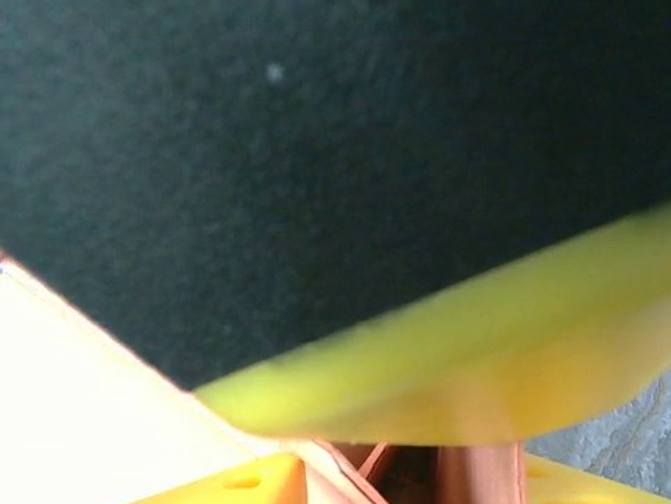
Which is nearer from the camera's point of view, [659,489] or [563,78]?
[563,78]

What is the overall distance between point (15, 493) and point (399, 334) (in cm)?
17.1

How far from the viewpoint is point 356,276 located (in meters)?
0.032

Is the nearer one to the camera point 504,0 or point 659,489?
point 504,0

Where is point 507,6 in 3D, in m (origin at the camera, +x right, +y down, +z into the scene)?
(0.009, -0.012, 0.026)

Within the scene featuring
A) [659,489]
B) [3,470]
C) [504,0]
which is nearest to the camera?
[504,0]

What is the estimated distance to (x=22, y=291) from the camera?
19.3 cm

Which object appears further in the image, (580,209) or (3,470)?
(3,470)

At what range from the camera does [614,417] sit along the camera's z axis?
15.2 cm

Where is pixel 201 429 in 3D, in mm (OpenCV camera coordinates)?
(-40, 53, 163)

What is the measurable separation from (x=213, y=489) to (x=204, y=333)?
51 mm

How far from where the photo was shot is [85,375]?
174 mm

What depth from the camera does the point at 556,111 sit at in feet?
0.090

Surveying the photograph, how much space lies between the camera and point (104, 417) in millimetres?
167

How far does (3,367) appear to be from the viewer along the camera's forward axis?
178 millimetres

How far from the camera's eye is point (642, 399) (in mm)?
154

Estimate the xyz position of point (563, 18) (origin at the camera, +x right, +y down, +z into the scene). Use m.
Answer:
(0.011, -0.012, 0.026)

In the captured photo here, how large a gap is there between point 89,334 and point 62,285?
164mm

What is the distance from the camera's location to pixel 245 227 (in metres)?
0.032

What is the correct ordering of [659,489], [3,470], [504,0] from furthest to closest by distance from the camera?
[3,470] > [659,489] > [504,0]

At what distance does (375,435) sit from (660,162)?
0.090ft
